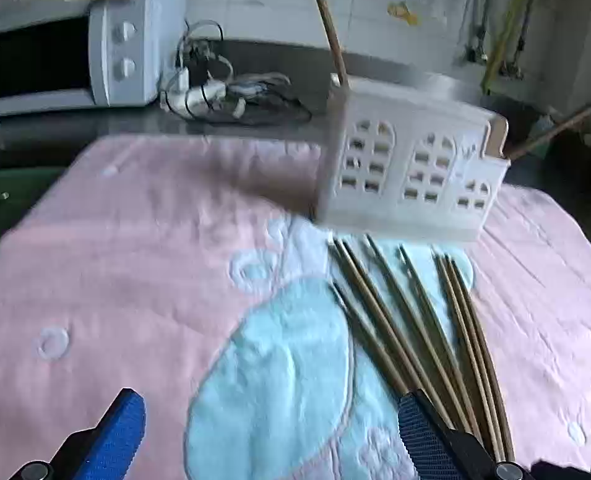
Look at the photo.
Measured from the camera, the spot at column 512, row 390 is 9.6 in away.
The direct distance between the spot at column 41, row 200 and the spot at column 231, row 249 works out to 9.5 in.
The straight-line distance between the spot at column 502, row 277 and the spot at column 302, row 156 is 12.1 in.
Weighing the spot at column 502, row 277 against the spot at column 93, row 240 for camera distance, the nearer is the spot at column 93, row 240.
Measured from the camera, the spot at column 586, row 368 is 10.6 in away.
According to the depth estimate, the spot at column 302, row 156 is 20.9 in from the camera.
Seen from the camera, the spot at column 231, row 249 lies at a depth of 13.0 in.
